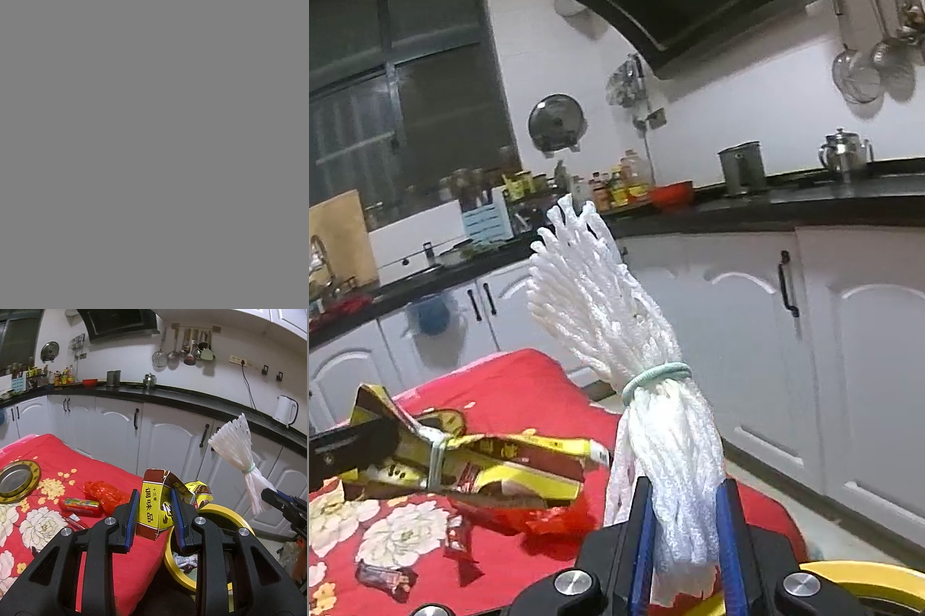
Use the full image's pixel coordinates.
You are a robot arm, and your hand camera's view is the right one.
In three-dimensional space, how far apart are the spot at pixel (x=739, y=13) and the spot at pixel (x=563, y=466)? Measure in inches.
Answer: ~59.5 inches.
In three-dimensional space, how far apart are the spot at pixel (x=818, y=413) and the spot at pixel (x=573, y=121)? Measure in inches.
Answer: ~78.6 inches.
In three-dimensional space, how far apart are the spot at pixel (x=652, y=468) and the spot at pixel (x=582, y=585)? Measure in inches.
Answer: ~2.0 inches.
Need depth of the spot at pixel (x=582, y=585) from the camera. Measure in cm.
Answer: ~7.2 centimetres.
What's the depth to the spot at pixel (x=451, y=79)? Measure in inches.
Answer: ~86.3 inches.
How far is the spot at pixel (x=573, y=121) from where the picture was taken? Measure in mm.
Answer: ~2311 millimetres.
